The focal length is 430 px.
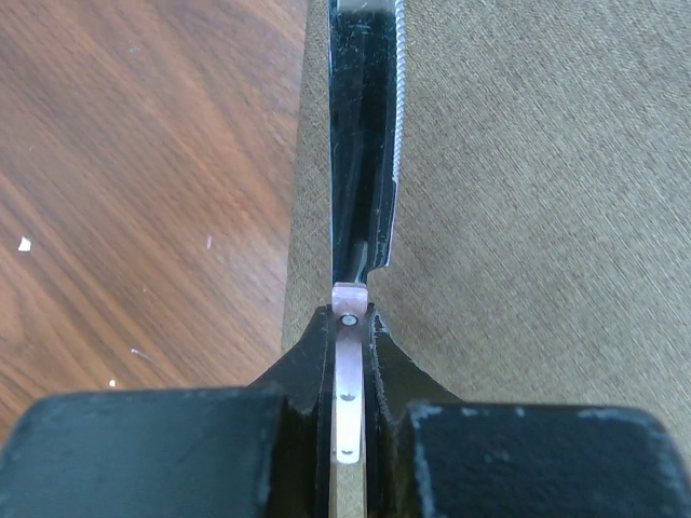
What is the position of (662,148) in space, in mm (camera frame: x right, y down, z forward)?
(118, -45, 161)

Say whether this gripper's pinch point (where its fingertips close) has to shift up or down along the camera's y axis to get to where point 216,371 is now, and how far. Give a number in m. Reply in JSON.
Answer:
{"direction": "down", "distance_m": 0.037}

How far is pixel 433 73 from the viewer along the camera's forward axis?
17.0 centimetres

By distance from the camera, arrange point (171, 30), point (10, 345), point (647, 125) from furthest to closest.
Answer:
1. point (10, 345)
2. point (171, 30)
3. point (647, 125)

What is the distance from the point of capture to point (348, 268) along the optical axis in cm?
13.5

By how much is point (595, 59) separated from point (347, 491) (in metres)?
0.224

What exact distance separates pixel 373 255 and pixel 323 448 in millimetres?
74

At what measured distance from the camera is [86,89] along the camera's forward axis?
20.0cm

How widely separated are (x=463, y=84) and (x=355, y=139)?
75mm

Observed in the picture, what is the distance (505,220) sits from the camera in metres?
0.176

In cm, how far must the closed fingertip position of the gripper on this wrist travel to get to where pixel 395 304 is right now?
4.7

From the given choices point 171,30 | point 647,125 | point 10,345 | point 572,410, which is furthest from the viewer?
point 10,345

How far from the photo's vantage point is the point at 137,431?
0.106 feet

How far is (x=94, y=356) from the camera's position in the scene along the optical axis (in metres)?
0.231

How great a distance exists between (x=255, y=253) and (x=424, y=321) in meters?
0.085

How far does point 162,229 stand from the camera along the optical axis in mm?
208

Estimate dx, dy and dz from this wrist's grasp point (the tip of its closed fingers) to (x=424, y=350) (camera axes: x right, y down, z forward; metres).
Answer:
(0.034, 0.021, 0.044)

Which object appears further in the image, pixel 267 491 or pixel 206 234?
pixel 206 234

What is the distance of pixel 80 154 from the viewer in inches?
8.19

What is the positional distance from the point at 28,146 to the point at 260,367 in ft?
0.533

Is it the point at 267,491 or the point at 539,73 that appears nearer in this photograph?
the point at 267,491

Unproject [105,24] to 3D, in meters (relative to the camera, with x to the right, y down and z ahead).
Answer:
(-0.114, -0.111, 0.192)

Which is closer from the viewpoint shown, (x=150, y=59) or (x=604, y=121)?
(x=604, y=121)

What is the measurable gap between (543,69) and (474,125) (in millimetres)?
32

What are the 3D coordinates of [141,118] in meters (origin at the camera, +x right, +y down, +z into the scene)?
(-0.100, -0.070, 0.198)

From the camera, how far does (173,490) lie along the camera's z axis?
0.030 meters

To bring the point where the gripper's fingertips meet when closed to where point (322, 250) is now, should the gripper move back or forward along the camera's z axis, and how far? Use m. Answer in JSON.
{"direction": "forward", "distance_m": 0.044}
